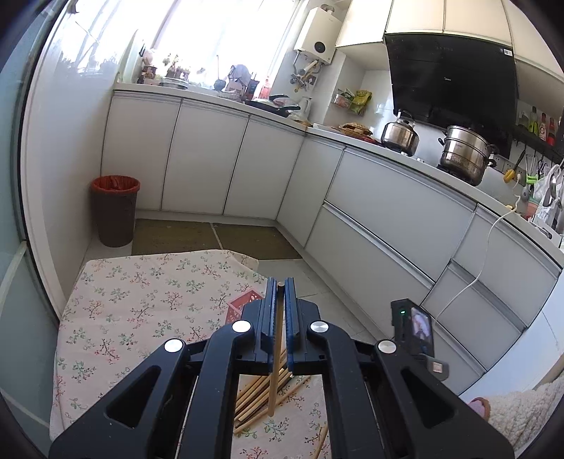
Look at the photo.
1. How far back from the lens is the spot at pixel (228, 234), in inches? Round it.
approximately 51 inches
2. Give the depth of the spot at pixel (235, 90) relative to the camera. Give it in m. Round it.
approximately 1.35 metres
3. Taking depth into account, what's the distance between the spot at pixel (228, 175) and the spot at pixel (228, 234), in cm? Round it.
approximately 36 centimetres
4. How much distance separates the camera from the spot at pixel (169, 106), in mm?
approximately 855 millimetres
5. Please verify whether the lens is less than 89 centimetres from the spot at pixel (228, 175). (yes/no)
no
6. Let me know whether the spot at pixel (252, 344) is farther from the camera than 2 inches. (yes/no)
yes
